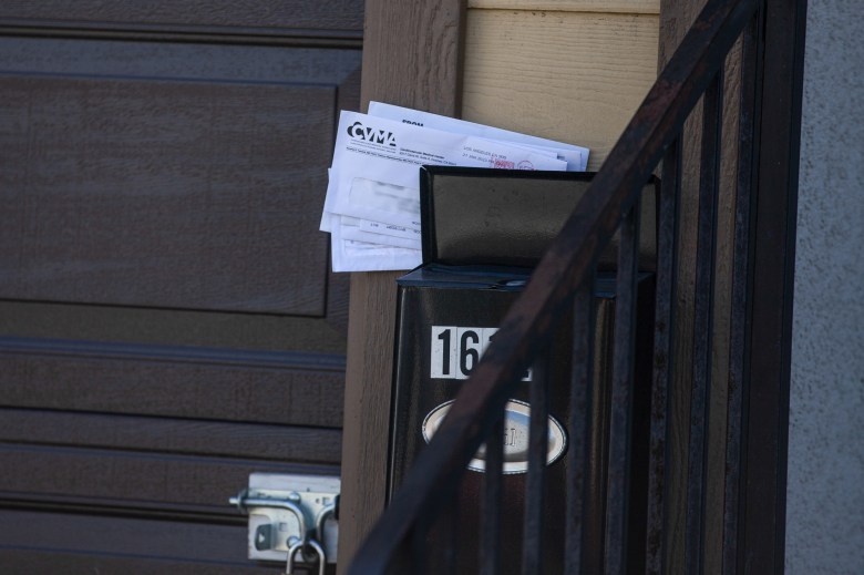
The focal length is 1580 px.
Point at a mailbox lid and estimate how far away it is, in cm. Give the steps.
Pixel: (511, 215)
Opposite edges: (420, 211), (655, 222)
Size in pixels = √((655 - 420)² + (222 - 211)²) = 235 px
Actual size ≈ 22.7 cm
Depth = focal length × actual size / size in pixels = 1580 × 22.7 / 235 = 152.6 cm
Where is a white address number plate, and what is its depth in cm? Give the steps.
Pixel: (459, 350)
Opposite edges: (431, 355), (530, 370)
Size in pixels = √((530 - 431)² + (370 - 355)²) = 100 px
Actual size ≈ 8.8 cm
Depth = focal length × actual size / size in pixels = 1580 × 8.8 / 100 = 139.0 cm
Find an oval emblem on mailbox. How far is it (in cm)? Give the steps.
Pixel: (510, 437)
Opposite edges: (423, 424), (566, 445)
Size in pixels = √((566 - 423)² + (445 - 424)²) = 145 px
Actual size ≈ 12.8 cm
Depth = focal length × actual size / size in pixels = 1580 × 12.8 / 145 = 139.5 cm
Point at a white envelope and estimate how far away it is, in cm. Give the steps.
Pixel: (399, 161)
Opposite edges: (330, 178), (563, 161)
Size in pixels = √((563 - 330)² + (178 - 161)²) = 234 px
Actual size ≈ 24.5 cm
Depth = focal length × actual size / size in pixels = 1580 × 24.5 / 234 = 165.4 cm
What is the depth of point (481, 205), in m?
1.53
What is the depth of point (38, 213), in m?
1.85
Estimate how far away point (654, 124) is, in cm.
125.0
